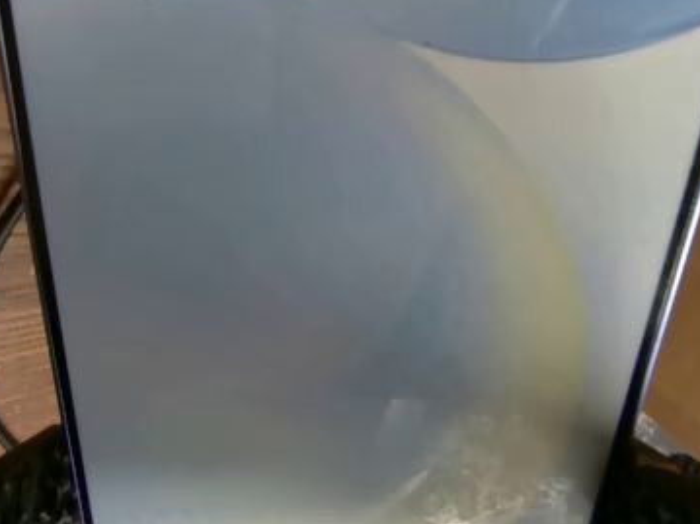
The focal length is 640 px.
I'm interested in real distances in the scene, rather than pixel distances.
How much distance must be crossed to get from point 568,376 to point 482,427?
0.51 inches

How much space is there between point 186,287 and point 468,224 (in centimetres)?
3.4

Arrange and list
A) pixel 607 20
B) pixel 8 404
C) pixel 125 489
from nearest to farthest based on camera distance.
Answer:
pixel 607 20
pixel 125 489
pixel 8 404

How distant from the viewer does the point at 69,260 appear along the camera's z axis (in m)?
0.07

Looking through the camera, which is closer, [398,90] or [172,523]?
[398,90]

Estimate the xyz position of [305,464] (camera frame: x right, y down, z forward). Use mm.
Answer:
(-6, 27, 87)

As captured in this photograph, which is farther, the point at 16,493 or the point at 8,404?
the point at 8,404

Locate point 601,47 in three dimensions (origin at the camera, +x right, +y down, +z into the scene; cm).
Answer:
(2.6, -2.2, 6.5)

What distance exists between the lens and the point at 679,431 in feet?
2.93

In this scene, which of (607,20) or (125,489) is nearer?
(607,20)

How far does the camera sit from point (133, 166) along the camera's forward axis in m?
0.07

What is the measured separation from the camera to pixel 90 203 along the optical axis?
0.07 meters

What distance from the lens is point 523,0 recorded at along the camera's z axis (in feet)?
0.21

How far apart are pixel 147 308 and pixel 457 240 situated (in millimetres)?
38

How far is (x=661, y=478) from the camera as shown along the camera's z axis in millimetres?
80

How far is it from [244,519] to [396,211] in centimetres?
5.0

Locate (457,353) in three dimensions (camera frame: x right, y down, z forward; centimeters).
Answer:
(1.3, 1.1, 8.0)

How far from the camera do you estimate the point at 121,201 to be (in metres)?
0.07

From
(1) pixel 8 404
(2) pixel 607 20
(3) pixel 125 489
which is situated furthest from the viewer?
(1) pixel 8 404

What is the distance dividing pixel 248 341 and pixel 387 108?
3.3 centimetres

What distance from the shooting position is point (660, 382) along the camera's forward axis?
0.90 m

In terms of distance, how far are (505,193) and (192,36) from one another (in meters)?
0.04

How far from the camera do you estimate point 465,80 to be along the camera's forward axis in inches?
2.63
